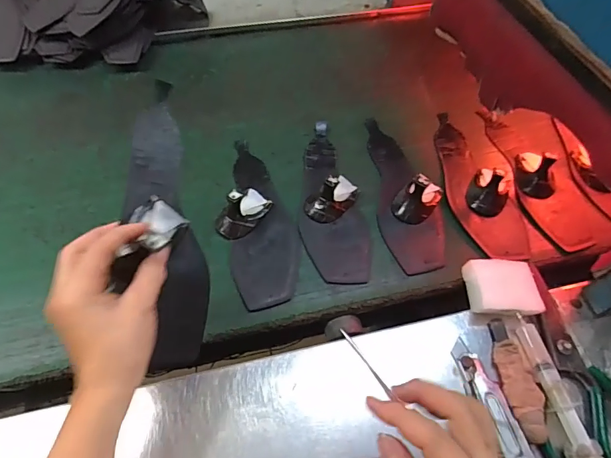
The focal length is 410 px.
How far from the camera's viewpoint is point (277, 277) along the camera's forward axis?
486 millimetres

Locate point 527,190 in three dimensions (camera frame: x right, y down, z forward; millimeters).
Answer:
(307, -53, 570)

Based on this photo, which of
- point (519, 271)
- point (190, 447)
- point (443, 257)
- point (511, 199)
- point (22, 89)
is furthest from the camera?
point (22, 89)

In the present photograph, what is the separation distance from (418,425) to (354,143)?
1.408ft

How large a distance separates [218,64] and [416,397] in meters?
0.627

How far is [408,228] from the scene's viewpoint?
1.740ft

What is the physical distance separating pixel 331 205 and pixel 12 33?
60.7cm

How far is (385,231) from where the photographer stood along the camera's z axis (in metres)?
0.526

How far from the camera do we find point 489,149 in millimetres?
613

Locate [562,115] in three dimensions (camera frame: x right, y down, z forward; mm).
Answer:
(279, -123, 448)

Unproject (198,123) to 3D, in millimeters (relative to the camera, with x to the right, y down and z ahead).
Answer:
(-162, -159, 624)

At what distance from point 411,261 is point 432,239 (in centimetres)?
4.6

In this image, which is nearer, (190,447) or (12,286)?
(190,447)

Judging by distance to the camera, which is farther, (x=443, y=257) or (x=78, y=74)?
(x=78, y=74)

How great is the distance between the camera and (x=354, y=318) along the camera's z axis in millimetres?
473

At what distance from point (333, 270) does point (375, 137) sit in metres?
0.238

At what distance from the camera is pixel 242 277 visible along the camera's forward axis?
1.580 feet

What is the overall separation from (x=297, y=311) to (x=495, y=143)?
1.309 feet

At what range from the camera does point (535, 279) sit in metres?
0.462

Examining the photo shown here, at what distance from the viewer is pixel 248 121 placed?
63.2cm

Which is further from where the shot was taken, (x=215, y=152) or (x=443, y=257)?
(x=215, y=152)

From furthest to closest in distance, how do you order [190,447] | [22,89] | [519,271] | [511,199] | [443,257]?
[22,89] → [511,199] → [443,257] → [519,271] → [190,447]

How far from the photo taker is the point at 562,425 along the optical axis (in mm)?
379
